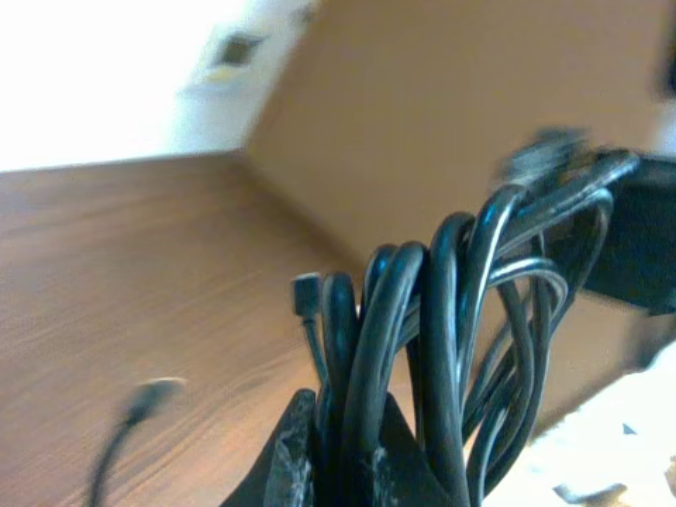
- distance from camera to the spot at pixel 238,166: 95.1 cm
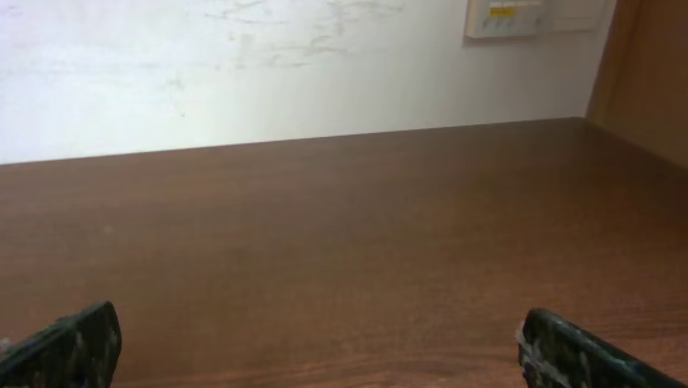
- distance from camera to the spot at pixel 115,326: 9.3 cm
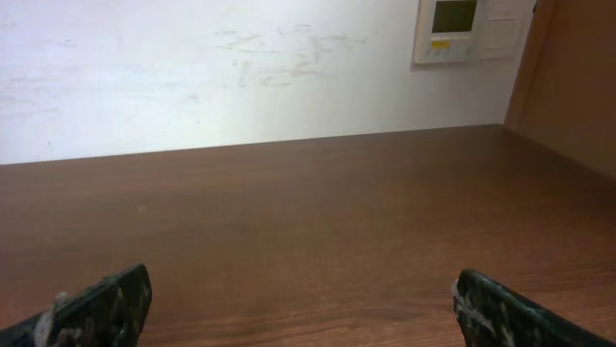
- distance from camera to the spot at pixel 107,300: 7.4 cm
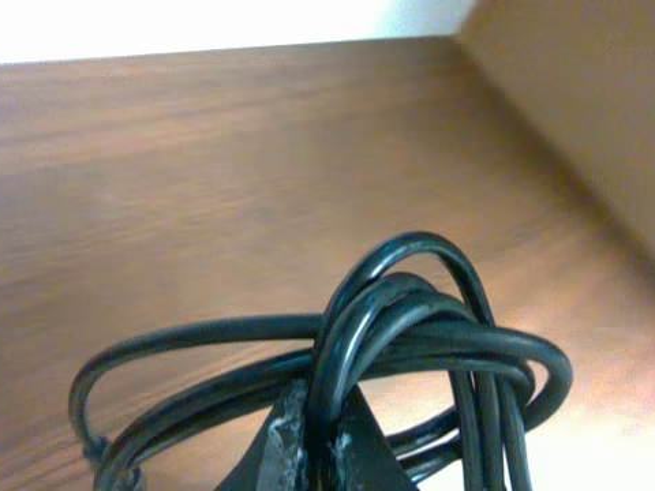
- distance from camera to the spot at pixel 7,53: 45.7 cm
